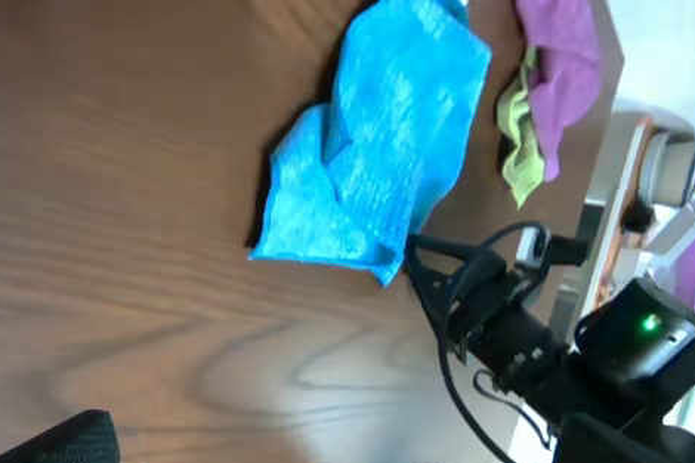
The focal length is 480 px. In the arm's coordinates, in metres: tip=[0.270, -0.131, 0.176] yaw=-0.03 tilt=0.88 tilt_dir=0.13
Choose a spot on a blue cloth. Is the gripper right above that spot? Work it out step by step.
Blue cloth: pixel (367, 157)
Where the gripper would land: (1, 249)
Error right in the image ≈ 0.234 m
Error up in the image ≈ 0.023 m
Image right, in the arm's axes = (cos(yaw), sin(yaw)) = (cos(-0.03), sin(-0.03)) = (1.000, -0.030)
Image up, in the arm's axes = (-sin(yaw), cos(yaw)) = (0.030, 1.000)
Move = error right × image right + error up × image up = 0.234 × (1.000, -0.030) + 0.023 × (0.030, 1.000) = (0.235, 0.016) m
Target = tip + move = (0.270, -0.131) + (0.235, 0.016) = (0.505, -0.115) m
Length of the move = √(0.235² + 0.016²) = 0.236 m
Lined up (within 0.02 m)? 0.236 ≥ 0.02, so no
